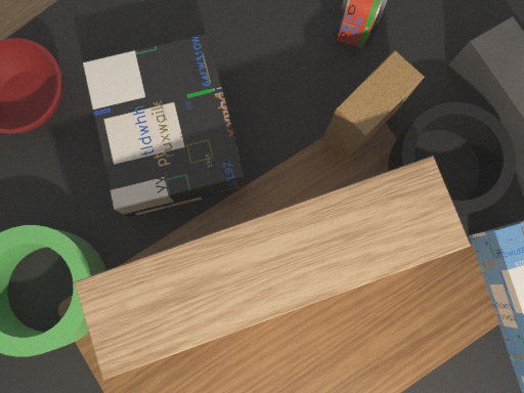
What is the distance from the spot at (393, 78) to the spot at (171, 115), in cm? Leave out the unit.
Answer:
18.5
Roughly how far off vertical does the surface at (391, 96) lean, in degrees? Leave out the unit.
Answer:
90
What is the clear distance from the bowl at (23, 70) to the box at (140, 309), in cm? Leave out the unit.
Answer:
15.5
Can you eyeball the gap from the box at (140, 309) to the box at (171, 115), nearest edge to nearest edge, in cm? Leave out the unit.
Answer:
4.4
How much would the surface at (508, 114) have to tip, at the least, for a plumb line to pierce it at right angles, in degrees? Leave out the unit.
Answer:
90
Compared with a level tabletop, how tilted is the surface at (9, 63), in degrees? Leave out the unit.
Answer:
59
